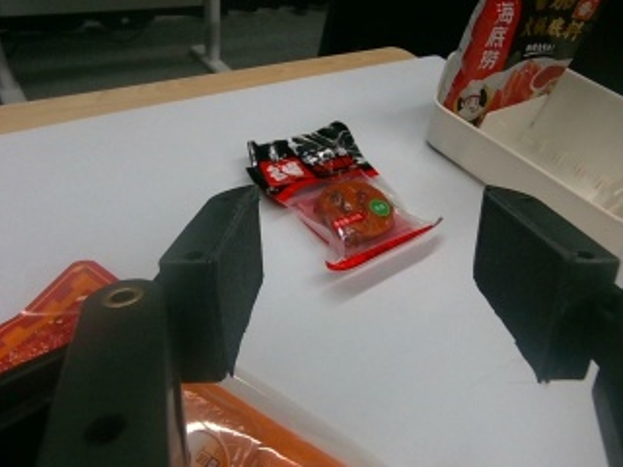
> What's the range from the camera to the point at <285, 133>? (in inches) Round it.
Approximately 17in.
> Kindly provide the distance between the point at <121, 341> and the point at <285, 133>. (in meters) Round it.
Roughly 0.38m in a straight line.
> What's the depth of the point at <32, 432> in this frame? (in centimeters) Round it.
Close to 6cm.
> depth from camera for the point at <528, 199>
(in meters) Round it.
About 0.10m.
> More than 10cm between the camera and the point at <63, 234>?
yes
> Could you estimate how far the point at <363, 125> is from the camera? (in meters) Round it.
I'd estimate 0.46m.
